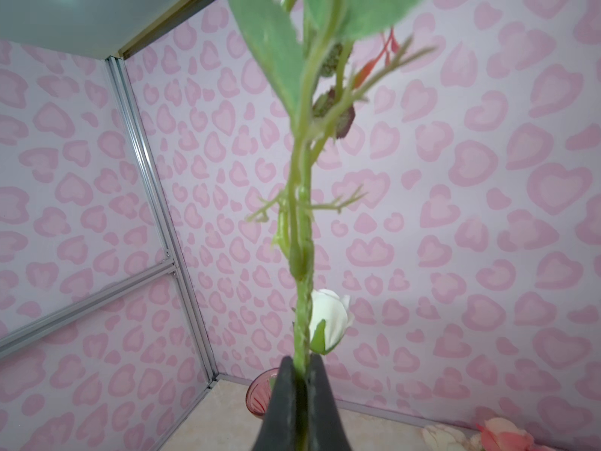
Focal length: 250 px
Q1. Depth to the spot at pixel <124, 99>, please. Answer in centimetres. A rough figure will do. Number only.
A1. 69

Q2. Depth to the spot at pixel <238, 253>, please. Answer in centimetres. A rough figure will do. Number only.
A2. 71

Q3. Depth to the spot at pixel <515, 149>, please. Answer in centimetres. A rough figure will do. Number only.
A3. 41

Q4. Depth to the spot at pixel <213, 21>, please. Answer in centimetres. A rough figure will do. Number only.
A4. 57

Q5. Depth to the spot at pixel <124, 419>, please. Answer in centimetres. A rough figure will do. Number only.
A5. 65

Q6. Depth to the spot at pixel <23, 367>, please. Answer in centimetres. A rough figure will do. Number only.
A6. 50

